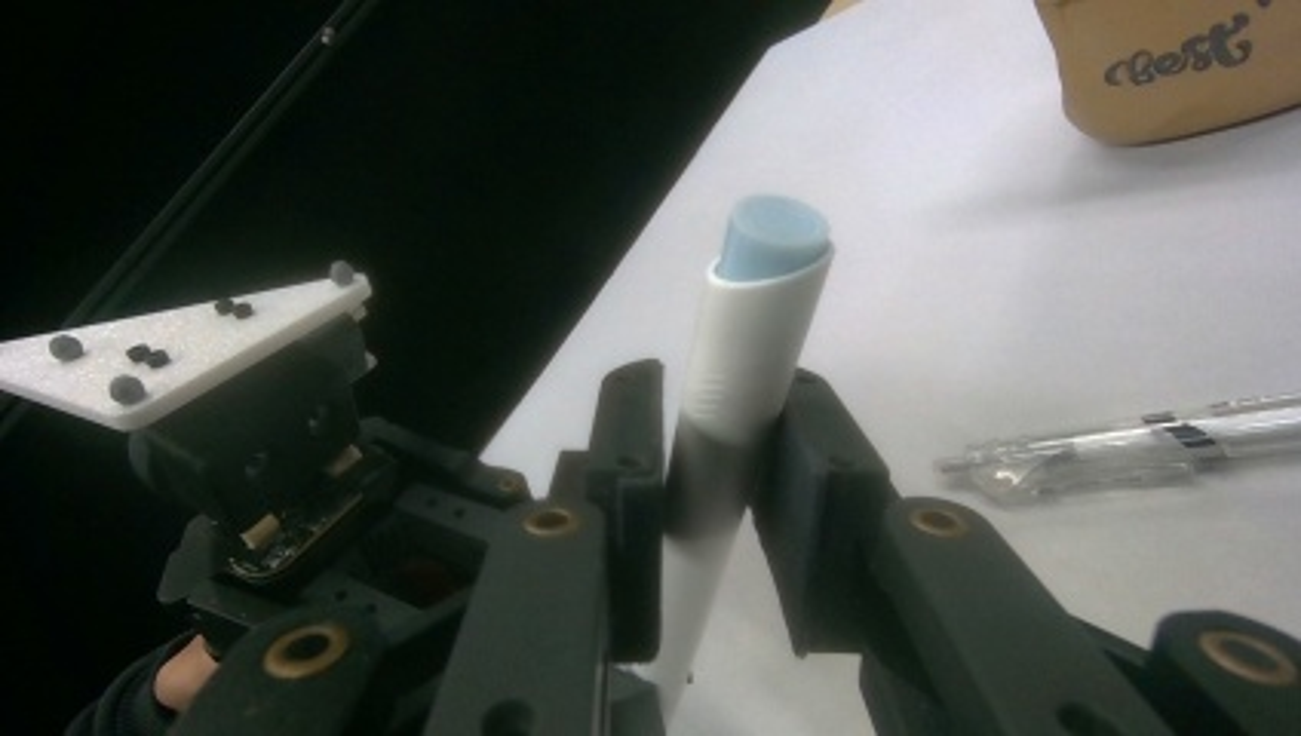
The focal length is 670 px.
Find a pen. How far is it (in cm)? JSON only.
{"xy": [1149, 452], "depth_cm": 15.4}
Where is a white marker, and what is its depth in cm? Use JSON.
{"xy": [771, 268], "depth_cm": 7.3}
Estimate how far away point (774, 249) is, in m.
0.072
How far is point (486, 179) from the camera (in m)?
1.199
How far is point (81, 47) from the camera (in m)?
0.947
